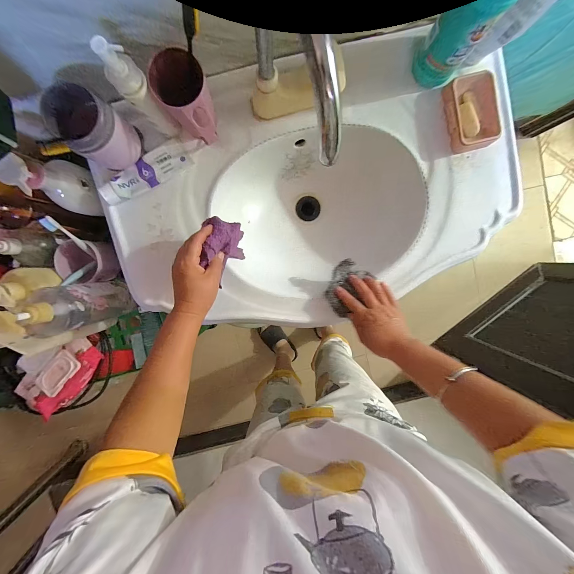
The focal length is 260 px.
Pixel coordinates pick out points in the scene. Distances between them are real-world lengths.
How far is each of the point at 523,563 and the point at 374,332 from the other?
0.305 m

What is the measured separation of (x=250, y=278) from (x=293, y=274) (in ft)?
0.317

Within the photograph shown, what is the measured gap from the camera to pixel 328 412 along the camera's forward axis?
0.498 metres

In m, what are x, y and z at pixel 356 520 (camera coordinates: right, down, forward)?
(0.050, 0.169, 0.186)

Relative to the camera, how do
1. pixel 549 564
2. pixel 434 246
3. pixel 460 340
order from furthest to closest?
pixel 460 340 → pixel 434 246 → pixel 549 564

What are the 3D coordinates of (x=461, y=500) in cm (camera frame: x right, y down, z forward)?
(14.1, 17.2, 20.5)

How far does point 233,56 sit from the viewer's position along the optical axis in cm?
41.5

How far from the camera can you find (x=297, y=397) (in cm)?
74.5

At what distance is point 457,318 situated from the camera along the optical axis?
1.174 m

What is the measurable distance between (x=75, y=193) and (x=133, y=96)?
0.714 feet

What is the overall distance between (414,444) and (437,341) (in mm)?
1021

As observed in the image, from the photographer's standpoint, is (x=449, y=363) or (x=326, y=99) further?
(x=449, y=363)

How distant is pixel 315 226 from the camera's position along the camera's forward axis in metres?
0.645

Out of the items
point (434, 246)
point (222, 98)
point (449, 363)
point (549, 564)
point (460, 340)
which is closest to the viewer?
point (549, 564)

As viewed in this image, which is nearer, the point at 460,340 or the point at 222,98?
the point at 222,98

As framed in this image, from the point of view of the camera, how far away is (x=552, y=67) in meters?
0.714

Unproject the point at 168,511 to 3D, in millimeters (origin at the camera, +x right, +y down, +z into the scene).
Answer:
(-121, 230, 261)

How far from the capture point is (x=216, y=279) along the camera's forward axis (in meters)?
0.391

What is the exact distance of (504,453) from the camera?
260mm

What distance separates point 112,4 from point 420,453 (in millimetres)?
631

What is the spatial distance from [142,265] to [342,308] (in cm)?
39.0

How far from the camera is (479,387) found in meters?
0.349

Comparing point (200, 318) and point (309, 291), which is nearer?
point (200, 318)
